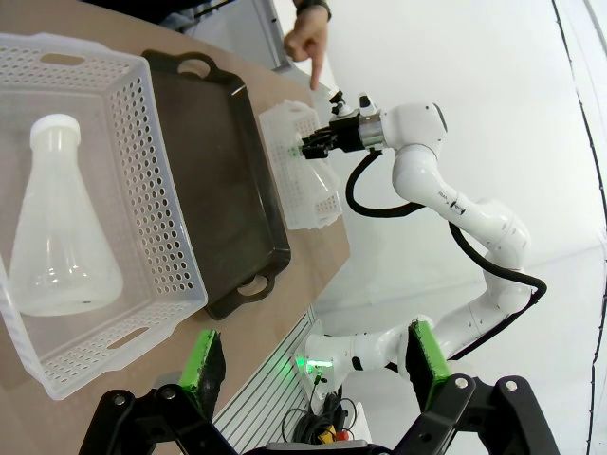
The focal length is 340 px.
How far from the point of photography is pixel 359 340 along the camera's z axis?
104.7 cm

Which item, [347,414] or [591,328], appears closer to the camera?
[347,414]

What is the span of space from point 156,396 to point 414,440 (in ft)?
0.257

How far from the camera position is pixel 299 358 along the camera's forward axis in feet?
3.359

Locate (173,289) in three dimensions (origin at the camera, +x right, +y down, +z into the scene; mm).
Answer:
(-148, 66, 370)

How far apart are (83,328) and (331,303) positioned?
2.097 meters

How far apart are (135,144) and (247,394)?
62.9cm

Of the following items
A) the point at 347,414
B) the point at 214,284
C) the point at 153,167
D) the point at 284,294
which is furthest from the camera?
the point at 347,414

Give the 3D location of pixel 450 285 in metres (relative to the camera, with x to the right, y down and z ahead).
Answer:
(0.938, 0.343, 2.039)

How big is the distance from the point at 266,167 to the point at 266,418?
62.1 centimetres

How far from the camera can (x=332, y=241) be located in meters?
1.021

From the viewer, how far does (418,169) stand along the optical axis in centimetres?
62.8

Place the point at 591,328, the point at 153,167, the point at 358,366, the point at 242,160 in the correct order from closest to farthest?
the point at 153,167 < the point at 242,160 < the point at 358,366 < the point at 591,328

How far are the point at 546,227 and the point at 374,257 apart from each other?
106.8 centimetres

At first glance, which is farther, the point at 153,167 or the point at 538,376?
the point at 538,376

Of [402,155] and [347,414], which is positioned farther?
[347,414]

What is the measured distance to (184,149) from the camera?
47.6cm

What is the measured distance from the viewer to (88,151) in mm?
321

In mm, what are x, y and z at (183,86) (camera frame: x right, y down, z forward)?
(-189, -230, 490)

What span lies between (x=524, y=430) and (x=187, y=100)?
21.84 inches

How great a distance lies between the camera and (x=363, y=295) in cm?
221.8

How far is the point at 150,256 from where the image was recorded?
37.1 cm

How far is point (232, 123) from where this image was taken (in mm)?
607
